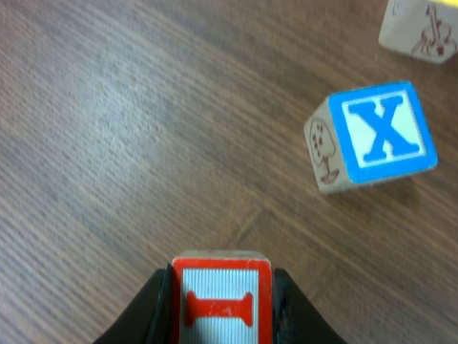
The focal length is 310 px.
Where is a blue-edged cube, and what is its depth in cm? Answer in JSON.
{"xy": [366, 132], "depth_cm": 9.8}
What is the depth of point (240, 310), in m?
0.088
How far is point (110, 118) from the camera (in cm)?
13.1
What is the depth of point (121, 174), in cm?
12.6
